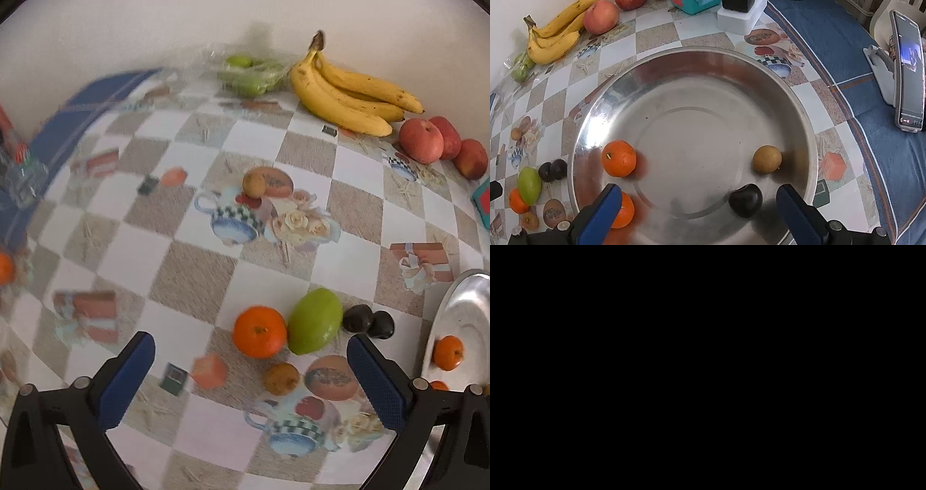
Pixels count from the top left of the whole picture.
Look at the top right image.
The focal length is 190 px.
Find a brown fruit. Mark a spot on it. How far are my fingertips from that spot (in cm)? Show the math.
Where the fingertips would meet: at (699, 184), depth ~ 12.9 cm
Brown fruit: at (766, 159), depth ~ 14.7 cm
Ahead = object depth - fingertip depth = 14.7 - 12.9 = 1.8 cm
Right of the fingertips ~ 5.5 cm
Down from the fingertips ~ -1.4 cm
Straight-line distance = sqrt(ahead**2 + right**2 + down**2) = sqrt(1.8**2 + 5.5**2 + (-1.4)**2) = 6.0 cm
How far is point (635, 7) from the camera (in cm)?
31.2
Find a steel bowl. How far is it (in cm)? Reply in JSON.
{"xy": [688, 141], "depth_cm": 18.8}
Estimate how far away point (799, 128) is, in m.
0.146
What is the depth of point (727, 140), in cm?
18.2
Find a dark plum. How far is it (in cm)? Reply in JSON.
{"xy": [745, 200], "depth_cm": 13.8}
